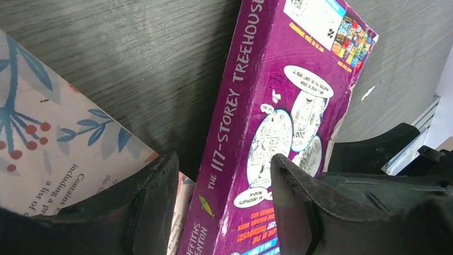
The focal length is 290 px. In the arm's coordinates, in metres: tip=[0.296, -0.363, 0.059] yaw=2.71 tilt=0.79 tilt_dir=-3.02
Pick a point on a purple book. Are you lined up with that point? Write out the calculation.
Purple book: pixel (303, 43)
Where the gripper would land if it went straight down: (222, 153)
Offset right in the picture ≈ 0.067 m
Offset up in the picture ≈ 0.045 m
Picture right, in the arm's axes = (cos(yaw), sin(yaw)) = (cos(2.71), sin(2.71)) = (-0.908, 0.418)
Picture up, in the arm's axes = (-sin(yaw), cos(yaw)) = (-0.418, -0.908)
Move = offset right × picture right + offset up × picture up = 0.067 × (-0.908, 0.418) + 0.045 × (-0.418, -0.908) = (-0.080, -0.013) m
New position = tip + move = (0.296, -0.363) + (-0.080, -0.013) = (0.216, -0.376) m
Length of the move = √((-0.080)² + (-0.013)²) = 0.081 m
Lined up (within 0.02 m)? 0.081 ≥ 0.02, so no
